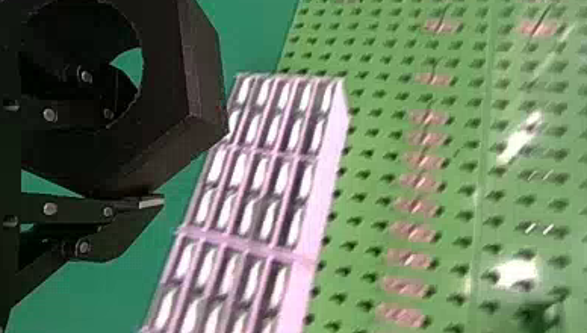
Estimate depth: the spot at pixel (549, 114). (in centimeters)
63.3 cm

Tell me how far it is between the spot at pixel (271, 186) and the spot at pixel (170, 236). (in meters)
0.191 m

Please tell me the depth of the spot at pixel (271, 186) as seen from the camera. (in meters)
0.556 m

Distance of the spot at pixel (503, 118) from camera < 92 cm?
yep

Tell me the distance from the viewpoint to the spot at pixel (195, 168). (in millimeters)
591 mm

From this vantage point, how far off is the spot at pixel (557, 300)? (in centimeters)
51.1 cm

